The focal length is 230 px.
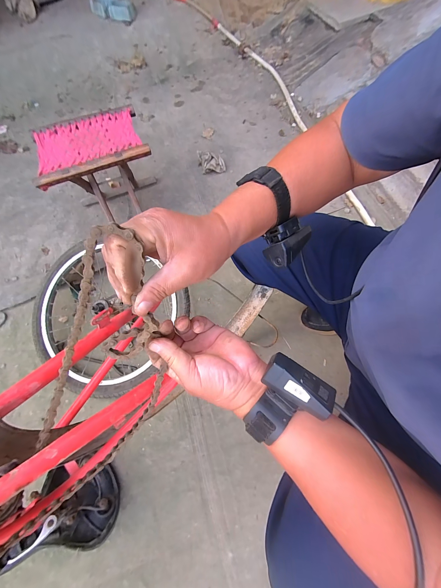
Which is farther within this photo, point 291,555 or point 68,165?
point 68,165

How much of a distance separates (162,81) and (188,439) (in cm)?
176.9

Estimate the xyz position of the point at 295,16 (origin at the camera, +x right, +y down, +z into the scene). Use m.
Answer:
(0.400, -1.485, 1.231)

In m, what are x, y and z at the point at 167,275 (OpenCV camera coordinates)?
(-0.049, -0.017, 0.214)

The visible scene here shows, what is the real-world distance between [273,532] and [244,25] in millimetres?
2188

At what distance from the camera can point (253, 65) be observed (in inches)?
49.07

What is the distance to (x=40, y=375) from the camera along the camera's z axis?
0.281m

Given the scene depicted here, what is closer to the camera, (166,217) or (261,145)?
(166,217)

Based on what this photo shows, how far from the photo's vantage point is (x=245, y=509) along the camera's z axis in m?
0.548

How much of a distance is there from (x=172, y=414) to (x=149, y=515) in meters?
0.218

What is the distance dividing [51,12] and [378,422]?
2530 millimetres

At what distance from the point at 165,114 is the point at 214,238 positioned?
4.430ft

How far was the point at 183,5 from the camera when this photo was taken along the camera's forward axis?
1384mm

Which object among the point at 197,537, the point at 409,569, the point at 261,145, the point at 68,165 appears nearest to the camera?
the point at 409,569

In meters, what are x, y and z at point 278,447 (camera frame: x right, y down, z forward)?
(0.058, 0.155, 0.233)

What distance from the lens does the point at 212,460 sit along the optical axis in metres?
0.595

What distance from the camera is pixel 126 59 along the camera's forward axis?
1.393 meters

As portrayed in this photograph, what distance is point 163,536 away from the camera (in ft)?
1.774

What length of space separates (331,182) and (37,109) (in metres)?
1.697

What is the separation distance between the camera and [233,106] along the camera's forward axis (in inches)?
45.63

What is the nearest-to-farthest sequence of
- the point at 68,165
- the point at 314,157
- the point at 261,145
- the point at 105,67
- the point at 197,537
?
the point at 314,157, the point at 197,537, the point at 68,165, the point at 261,145, the point at 105,67

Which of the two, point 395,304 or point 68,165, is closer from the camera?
point 395,304

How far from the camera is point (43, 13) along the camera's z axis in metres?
1.393
